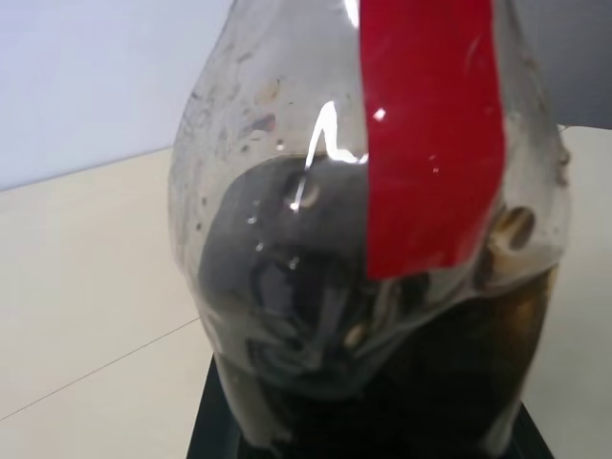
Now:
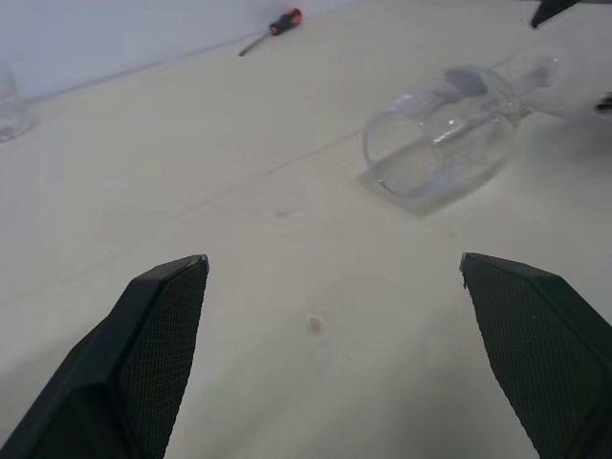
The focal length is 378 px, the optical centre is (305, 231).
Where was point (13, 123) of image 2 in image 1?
out of view
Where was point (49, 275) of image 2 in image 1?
out of view
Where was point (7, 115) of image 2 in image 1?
out of view
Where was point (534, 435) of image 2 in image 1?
on the gripper
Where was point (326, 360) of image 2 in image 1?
out of view
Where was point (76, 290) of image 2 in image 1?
out of view
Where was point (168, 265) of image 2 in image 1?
on the gripper
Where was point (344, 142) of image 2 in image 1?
hidden
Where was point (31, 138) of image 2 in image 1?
out of view
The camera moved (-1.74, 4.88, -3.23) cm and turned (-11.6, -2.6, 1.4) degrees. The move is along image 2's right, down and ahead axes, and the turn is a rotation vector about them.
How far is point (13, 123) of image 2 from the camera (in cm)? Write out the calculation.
Match in image 1: out of view, so can't triangulate
Depth by eye ~ 40.8 cm
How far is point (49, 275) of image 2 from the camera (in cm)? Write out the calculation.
Match in image 1: out of view, so can't triangulate
Depth by eye ~ 23.1 cm
